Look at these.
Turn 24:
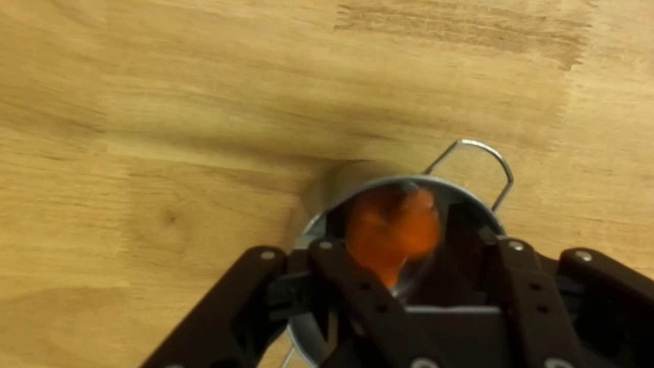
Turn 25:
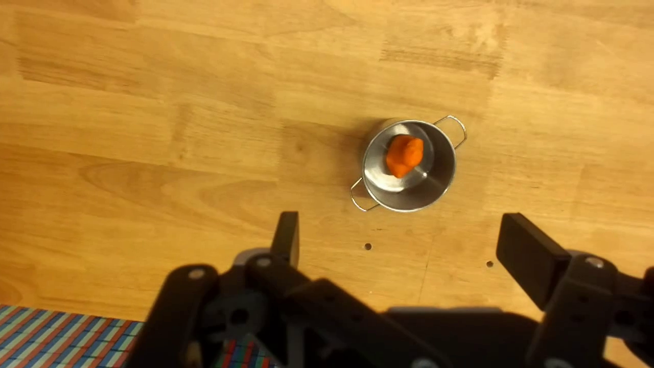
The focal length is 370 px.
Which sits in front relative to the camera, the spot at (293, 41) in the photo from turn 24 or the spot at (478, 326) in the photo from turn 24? The spot at (478, 326) in the photo from turn 24 is nearer the lens.
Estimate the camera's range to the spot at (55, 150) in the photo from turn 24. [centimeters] That's 19.5 cm.
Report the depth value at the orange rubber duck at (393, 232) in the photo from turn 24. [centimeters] Depth: 15.2 cm.
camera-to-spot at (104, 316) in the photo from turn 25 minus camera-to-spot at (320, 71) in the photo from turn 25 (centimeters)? The spot at (104, 316) in the photo from turn 25 sits 8.3 cm further back.
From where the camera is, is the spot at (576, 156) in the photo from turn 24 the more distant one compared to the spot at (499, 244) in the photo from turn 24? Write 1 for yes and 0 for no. 1
